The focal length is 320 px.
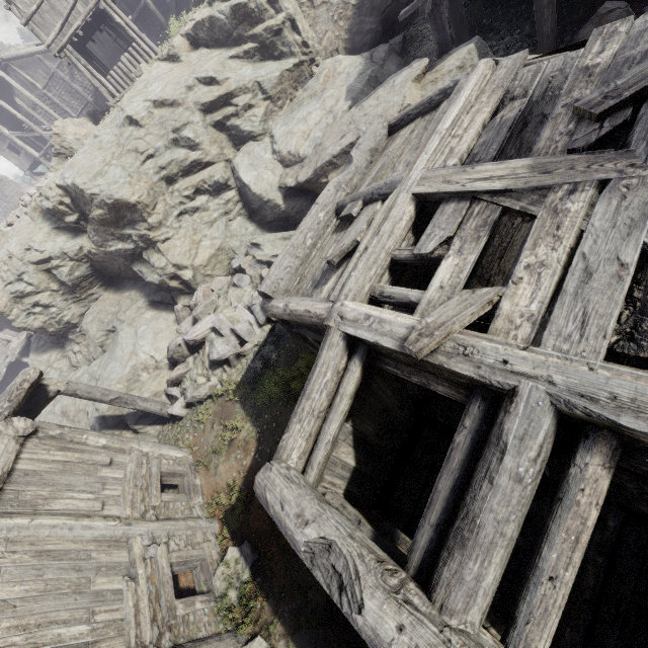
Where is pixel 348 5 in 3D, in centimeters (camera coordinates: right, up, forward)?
(103, 1324, 1348)

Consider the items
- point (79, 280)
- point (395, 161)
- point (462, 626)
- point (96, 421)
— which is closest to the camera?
point (462, 626)

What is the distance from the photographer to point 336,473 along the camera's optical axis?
4.64m

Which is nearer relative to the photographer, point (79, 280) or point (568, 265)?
point (568, 265)

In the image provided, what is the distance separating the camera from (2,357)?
2514cm

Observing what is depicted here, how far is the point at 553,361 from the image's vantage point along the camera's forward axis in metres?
2.42

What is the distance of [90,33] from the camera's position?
1697 cm

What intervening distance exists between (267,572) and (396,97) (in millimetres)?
11495

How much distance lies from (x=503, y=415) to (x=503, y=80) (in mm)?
4873

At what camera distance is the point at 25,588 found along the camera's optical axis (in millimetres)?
4812

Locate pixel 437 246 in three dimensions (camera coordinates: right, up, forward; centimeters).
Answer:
(134, 91, 382)

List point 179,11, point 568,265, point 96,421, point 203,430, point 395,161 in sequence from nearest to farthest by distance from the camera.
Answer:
point 568,265 → point 395,161 → point 203,430 → point 96,421 → point 179,11

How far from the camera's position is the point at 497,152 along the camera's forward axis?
13.2 ft

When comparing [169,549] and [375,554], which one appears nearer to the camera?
[375,554]

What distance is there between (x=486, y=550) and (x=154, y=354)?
40.7 ft

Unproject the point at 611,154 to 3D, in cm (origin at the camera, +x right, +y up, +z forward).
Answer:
(265, 156, 299)

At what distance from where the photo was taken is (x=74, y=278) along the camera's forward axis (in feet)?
44.8

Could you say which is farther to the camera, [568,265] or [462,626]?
[568,265]

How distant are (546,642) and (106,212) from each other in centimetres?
1445

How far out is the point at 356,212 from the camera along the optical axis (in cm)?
546

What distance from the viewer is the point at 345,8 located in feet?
44.3

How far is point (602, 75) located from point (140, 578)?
10175mm

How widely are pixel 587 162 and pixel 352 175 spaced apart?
4.03 meters
